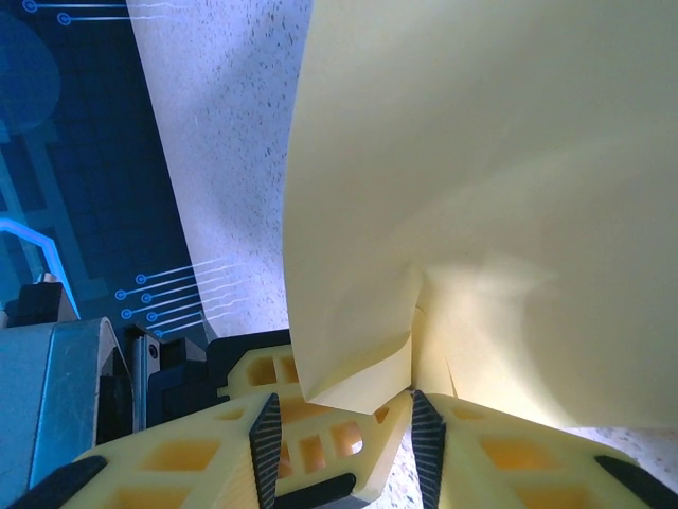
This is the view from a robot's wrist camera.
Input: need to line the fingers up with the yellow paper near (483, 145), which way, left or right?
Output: right
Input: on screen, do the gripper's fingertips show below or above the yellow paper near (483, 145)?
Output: below
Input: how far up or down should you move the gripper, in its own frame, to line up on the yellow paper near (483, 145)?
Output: 5.3 centimeters up
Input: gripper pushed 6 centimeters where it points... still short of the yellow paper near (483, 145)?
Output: nope
